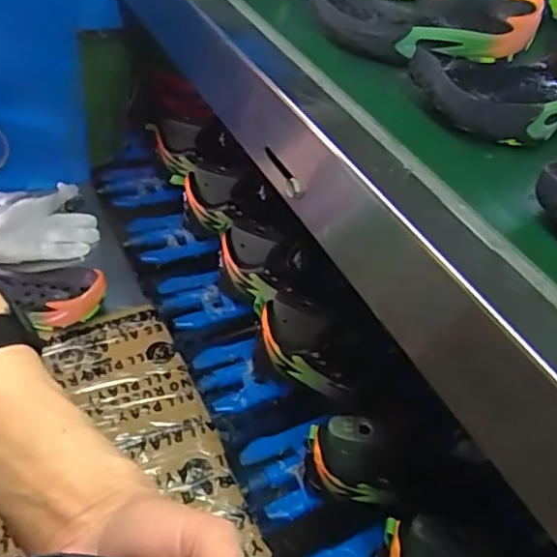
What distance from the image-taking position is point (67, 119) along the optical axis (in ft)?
2.80

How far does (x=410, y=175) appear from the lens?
1.202 ft

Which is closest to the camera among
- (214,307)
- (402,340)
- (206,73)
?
(402,340)

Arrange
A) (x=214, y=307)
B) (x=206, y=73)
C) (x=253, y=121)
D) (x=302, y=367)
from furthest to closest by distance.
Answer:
(x=214, y=307)
(x=302, y=367)
(x=206, y=73)
(x=253, y=121)

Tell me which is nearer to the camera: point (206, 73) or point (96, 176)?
point (206, 73)

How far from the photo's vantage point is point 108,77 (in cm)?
91.8

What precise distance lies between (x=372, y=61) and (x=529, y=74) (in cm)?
13.4

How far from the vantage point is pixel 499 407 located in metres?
0.31

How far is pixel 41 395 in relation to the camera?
0.949 feet

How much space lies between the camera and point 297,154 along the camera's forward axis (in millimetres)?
422

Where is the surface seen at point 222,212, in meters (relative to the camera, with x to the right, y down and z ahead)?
(-0.082, -0.099, 0.860)

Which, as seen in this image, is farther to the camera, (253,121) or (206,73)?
(206,73)

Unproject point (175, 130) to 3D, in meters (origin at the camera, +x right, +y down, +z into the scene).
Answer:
(-0.168, -0.243, 0.943)

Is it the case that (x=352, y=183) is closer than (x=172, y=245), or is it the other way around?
(x=352, y=183)

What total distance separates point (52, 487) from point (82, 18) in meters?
0.66

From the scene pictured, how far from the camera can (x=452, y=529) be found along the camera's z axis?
51.9cm

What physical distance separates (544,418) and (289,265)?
476mm

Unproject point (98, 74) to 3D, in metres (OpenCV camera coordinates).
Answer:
(-0.275, -0.311, 0.880)

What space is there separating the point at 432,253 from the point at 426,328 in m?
0.05

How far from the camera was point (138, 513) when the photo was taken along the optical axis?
247mm

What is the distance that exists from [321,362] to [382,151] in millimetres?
346

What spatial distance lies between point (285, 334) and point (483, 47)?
374mm

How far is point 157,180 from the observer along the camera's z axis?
0.99 metres
